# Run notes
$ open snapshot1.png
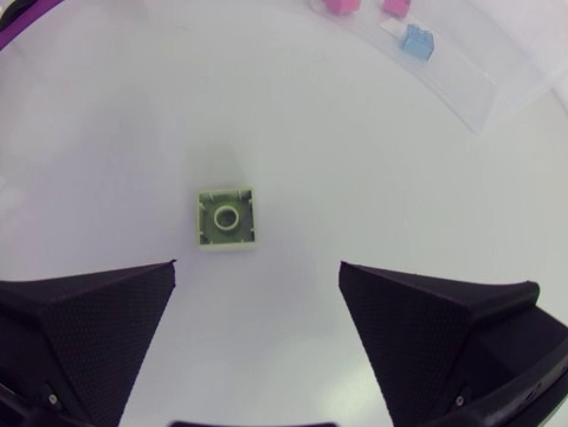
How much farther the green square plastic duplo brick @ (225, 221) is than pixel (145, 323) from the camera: 6.8 centimeters.
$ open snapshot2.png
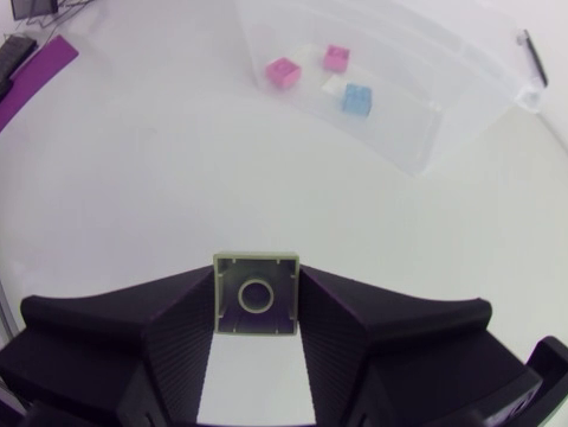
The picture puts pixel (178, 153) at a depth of 27.4 centimeters.
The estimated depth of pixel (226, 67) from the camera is 32.6 centimeters.
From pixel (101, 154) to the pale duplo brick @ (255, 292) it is 29.7 centimeters.
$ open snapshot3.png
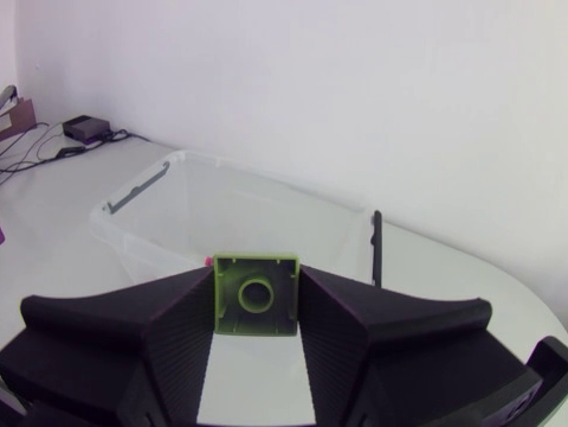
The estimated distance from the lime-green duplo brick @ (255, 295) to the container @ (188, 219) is 34.0 centimeters.
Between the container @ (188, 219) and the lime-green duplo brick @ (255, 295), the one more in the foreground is the lime-green duplo brick.
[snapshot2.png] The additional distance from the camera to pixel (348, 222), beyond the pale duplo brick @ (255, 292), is 15.7 centimeters.
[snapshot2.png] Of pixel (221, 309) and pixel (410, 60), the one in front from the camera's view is pixel (221, 309).
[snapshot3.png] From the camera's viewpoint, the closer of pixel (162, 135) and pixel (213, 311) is pixel (213, 311).
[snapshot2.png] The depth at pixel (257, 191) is 26.1 centimeters.
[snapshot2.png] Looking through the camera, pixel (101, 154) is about 27.3 centimeters away.
